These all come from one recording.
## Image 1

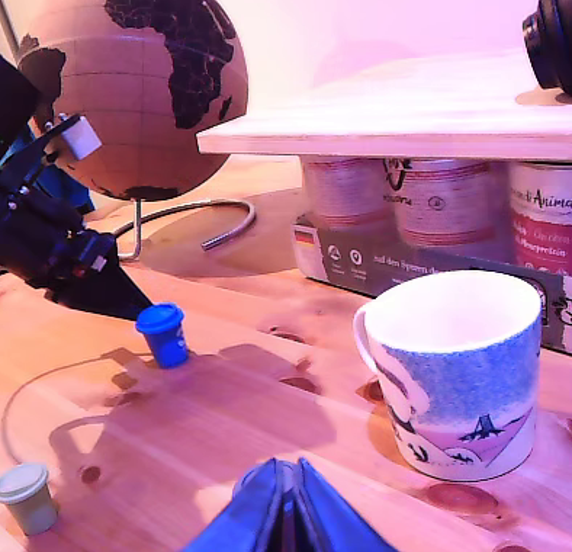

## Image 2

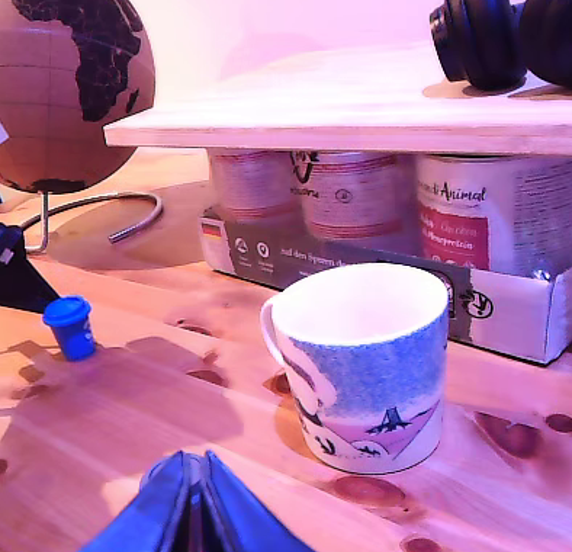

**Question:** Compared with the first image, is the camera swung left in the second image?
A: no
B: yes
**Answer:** A

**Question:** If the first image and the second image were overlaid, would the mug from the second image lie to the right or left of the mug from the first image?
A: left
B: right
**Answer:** A

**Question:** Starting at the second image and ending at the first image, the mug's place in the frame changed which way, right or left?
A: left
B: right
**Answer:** B

